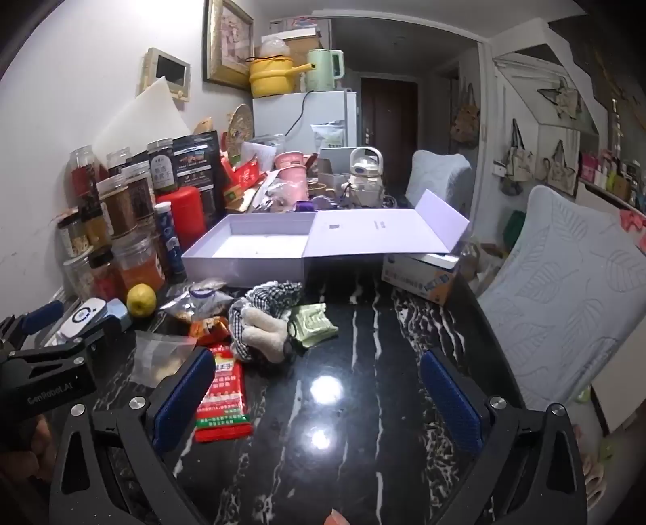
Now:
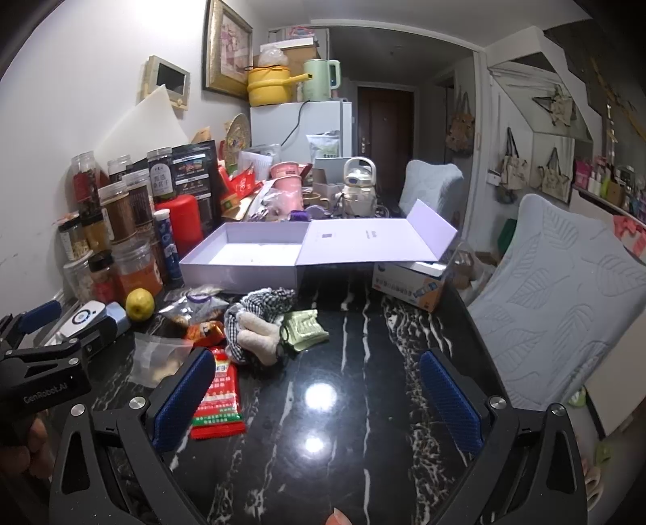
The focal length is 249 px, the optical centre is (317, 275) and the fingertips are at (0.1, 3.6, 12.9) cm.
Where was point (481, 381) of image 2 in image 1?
[490, 377]
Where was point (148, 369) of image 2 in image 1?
[149, 369]
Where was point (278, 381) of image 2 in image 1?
[286, 379]
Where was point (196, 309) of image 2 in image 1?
[199, 305]
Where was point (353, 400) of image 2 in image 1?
[364, 398]
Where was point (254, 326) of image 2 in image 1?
[261, 323]
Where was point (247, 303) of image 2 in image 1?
[253, 298]
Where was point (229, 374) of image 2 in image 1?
[234, 372]
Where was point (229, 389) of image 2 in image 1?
[235, 389]
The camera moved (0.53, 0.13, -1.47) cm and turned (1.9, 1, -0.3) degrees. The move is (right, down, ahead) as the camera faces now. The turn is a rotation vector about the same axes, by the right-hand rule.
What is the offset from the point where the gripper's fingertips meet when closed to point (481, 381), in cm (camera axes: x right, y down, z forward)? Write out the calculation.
In image 1: (490, 377)
Lens distortion: too large to triangulate
Depth by eye ≈ 24.4 cm
Right of the camera ≈ 20.7 cm
Down from the camera ≈ 13.4 cm
Offset = (right, down, depth) − fingertips = (20.7, 13.4, 24.4) − (0.1, 3.6, 12.9) = (20.6, 9.8, 11.5) cm
Would closing now pinch that exact spot? no
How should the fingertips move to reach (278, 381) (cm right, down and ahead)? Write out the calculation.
In image 1: (286, 379)
Lens distortion: small
Without the rotation = (286, 379) rotated by (-1.9, -1, 0.3) degrees = (281, 389)
Parallax in y = 389 − 381 = 8 px, too small to triangulate
Depth by eye ≈ 26.8 cm
Right of the camera ≈ -4.6 cm
Down from the camera ≈ 12.3 cm
Offset = (right, down, depth) − fingertips = (-4.6, 12.3, 26.8) − (0.1, 3.6, 12.9) = (-4.7, 8.7, 13.9) cm
Would closing now pinch that exact spot? no
